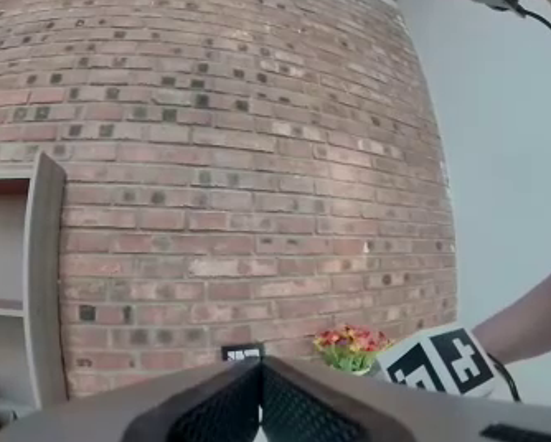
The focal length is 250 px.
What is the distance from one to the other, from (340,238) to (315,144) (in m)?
0.309

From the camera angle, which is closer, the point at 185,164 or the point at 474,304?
the point at 185,164

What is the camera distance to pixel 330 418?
63 mm

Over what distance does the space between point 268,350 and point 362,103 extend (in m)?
0.922

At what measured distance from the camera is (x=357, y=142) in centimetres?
85.2

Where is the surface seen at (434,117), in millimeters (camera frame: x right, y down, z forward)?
(781, -508, 1080)

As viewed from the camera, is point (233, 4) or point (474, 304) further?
point (474, 304)

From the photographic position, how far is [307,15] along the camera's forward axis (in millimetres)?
898

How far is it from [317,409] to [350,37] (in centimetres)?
129.8

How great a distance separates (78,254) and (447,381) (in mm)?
703

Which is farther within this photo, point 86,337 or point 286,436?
point 86,337

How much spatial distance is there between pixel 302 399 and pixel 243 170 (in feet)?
2.117

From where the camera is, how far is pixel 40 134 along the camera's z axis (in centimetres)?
49.4

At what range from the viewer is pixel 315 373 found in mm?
92

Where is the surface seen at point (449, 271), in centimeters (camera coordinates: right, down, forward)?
(74.9, 20.7, 95.0)

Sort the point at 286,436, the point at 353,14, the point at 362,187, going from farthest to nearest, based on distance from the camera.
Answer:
the point at 353,14 → the point at 362,187 → the point at 286,436

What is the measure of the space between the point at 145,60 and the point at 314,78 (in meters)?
0.565

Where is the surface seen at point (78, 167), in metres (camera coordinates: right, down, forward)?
(-0.501, -0.145, 0.525)

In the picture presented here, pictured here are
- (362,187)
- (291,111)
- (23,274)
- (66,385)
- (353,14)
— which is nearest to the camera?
(23,274)

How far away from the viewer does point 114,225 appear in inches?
21.25

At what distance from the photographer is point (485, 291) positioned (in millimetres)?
841

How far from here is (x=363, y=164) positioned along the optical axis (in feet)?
2.773

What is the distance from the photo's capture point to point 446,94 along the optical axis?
3.382 ft
